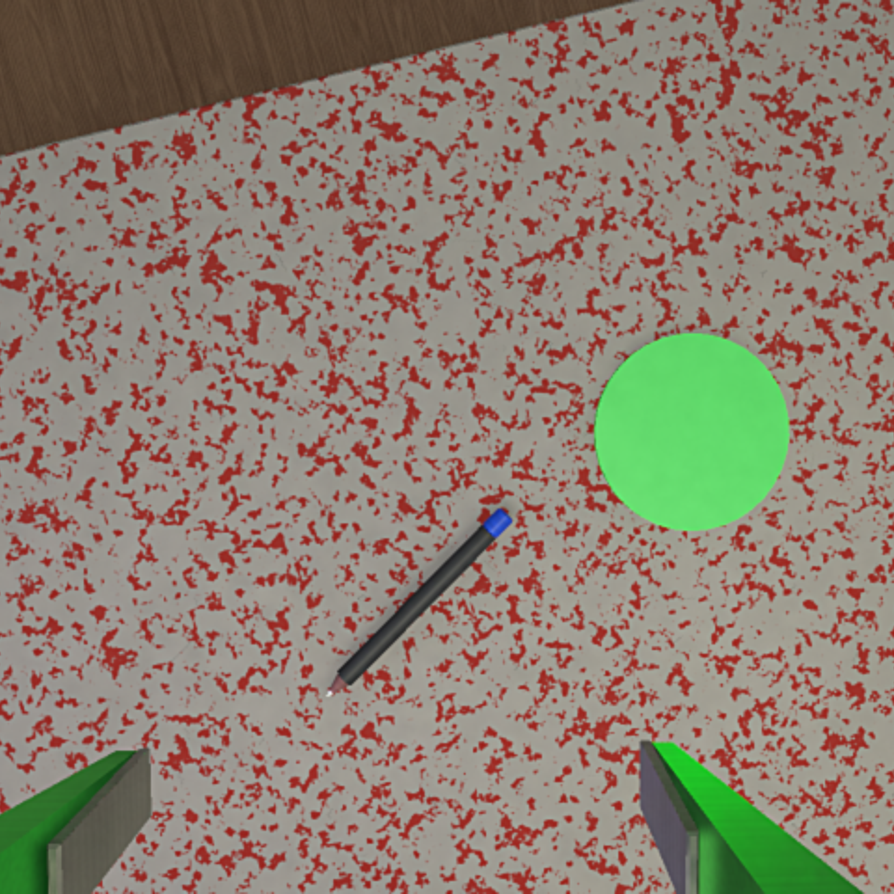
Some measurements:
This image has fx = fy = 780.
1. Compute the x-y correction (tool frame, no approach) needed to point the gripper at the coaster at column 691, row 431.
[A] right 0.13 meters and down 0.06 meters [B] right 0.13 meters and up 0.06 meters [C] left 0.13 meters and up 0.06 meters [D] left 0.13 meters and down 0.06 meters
B
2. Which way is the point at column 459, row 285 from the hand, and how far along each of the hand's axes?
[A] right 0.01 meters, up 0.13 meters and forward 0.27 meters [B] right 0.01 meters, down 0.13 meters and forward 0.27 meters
A
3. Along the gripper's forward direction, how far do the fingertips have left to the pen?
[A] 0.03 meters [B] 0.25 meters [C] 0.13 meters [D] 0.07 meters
B
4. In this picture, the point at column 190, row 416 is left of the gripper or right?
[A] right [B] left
B
